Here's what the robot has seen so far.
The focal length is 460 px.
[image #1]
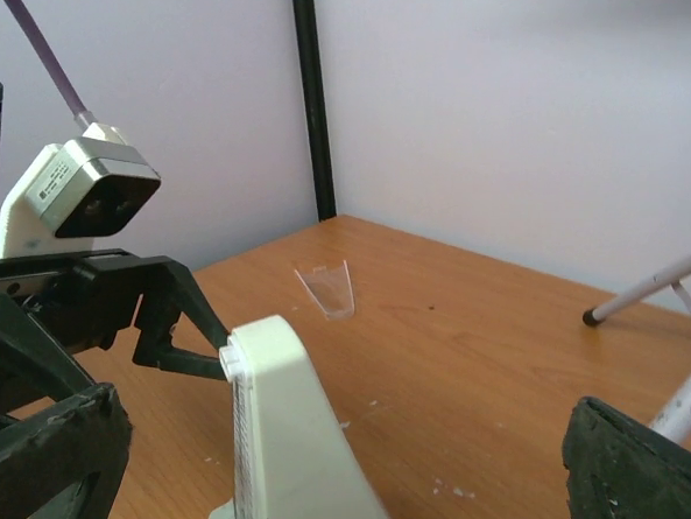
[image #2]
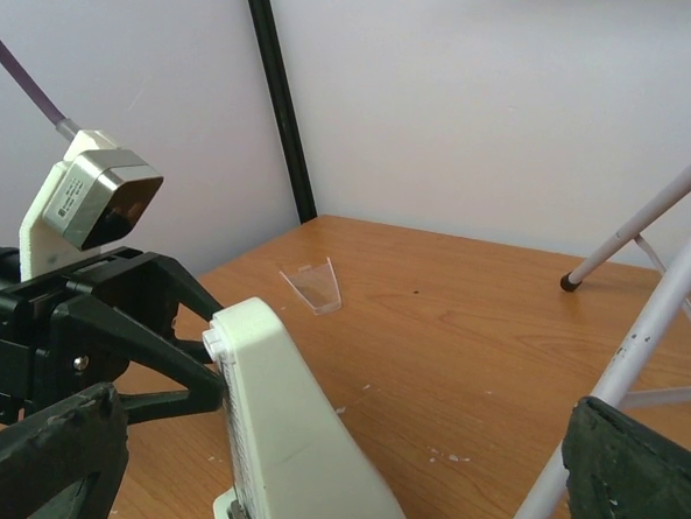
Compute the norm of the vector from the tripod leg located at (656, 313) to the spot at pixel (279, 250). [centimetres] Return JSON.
{"estimate_cm": 64.8}

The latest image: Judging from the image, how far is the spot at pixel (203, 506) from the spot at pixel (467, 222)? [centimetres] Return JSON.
{"estimate_cm": 52.6}

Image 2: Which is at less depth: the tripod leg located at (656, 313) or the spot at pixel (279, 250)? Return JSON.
{"estimate": "tripod leg located at (656, 313)"}

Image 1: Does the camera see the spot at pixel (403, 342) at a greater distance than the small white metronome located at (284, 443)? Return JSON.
{"estimate": true}

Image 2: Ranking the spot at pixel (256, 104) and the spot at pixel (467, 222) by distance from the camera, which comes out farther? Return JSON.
{"estimate": "spot at pixel (256, 104)"}

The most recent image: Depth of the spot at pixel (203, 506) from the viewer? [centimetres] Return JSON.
{"estimate_cm": 35.8}

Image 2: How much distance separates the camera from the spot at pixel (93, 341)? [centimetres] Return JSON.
{"estimate_cm": 19.8}

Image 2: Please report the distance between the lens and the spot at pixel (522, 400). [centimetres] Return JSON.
{"estimate_cm": 39.8}

